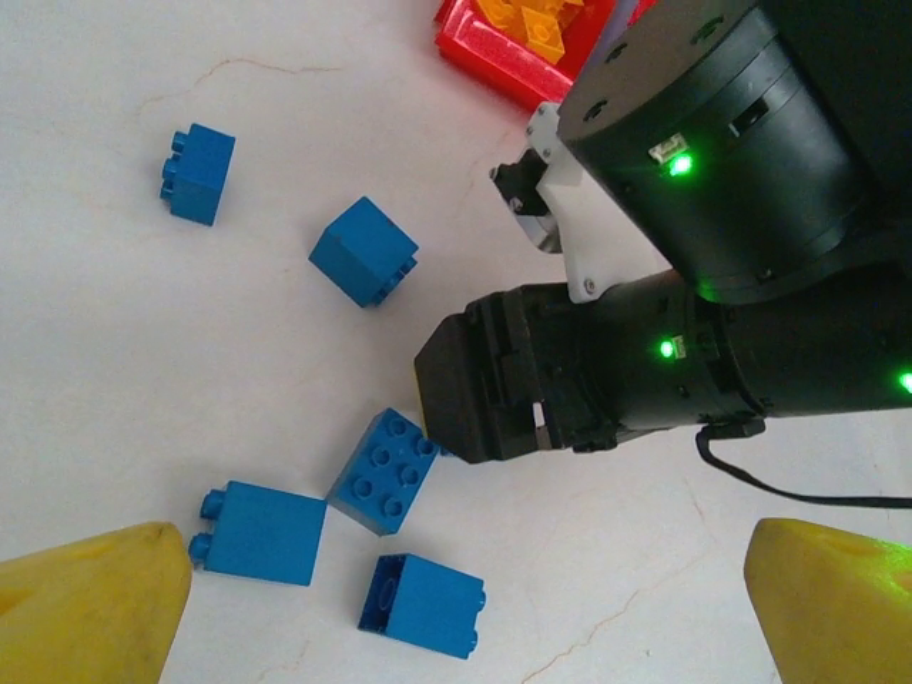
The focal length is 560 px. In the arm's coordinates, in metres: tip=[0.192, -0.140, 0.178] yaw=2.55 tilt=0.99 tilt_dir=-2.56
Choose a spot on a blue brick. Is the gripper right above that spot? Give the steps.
Blue brick: at (267, 530)
Where the gripper would land: (276, 575)
Offset right in the picture ≈ -0.006 m
Offset up in the picture ≈ 0.016 m
Picture right, in the arm's axes = (cos(yaw), sin(yaw)) = (cos(2.55), sin(2.55)) = (-0.830, 0.558)
Picture up, in the arm's axes = (-sin(yaw), cos(yaw)) = (-0.558, -0.830)
Move = offset right * picture right + offset up * picture up = -0.006 * (-0.830, 0.558) + 0.016 * (-0.558, -0.830) = (-0.004, -0.017) m
New position = tip + move = (0.192, -0.140) + (-0.004, -0.017) = (0.188, -0.157) m
Length of the move = sqrt((-0.004)^2 + (-0.017)^2) = 0.017 m
Lined up (within 0.02 m)? 0.017 < 0.02, so yes
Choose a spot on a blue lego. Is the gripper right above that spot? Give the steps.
Blue lego: at (194, 174)
Where the gripper would land: (276, 575)
Offset right in the picture ≈ -0.055 m
Offset up in the picture ≈ 0.159 m
Picture right, in the arm's axes = (cos(yaw), sin(yaw)) = (cos(2.55), sin(2.55)) = (-0.830, 0.558)
Picture up, in the arm's axes = (-sin(yaw), cos(yaw)) = (-0.558, -0.830)
Move = offset right * picture right + offset up * picture up = -0.055 * (-0.830, 0.558) + 0.159 * (-0.558, -0.830) = (-0.043, -0.163) m
New position = tip + move = (0.192, -0.140) + (-0.043, -0.163) = (0.149, -0.303) m
Length of the move = sqrt((-0.043)^2 + (-0.163)^2) = 0.169 m
Lined up (within 0.02 m)? 0.169 >= 0.02, so no
